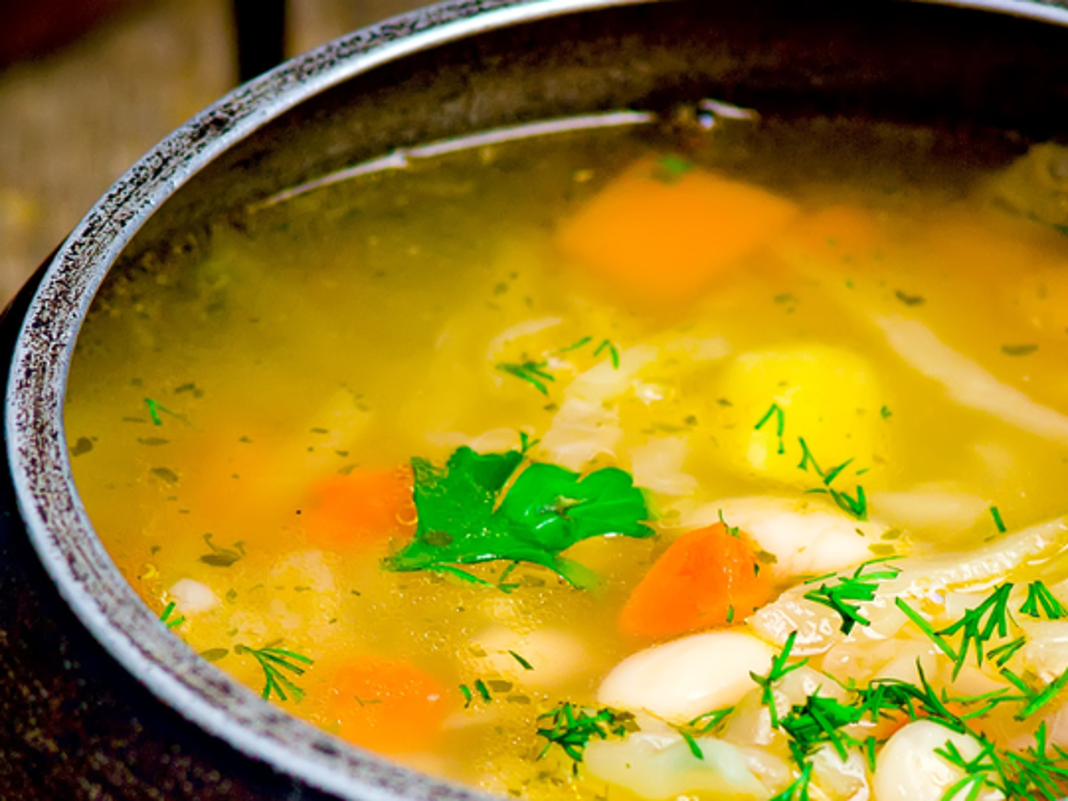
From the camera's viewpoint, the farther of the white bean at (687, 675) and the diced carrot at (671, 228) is the diced carrot.
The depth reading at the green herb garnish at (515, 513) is 38.8 cm.
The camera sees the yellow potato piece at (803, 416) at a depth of 40.9 cm.
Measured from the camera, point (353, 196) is 42.4 cm away.
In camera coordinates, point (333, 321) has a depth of 41.7 cm.
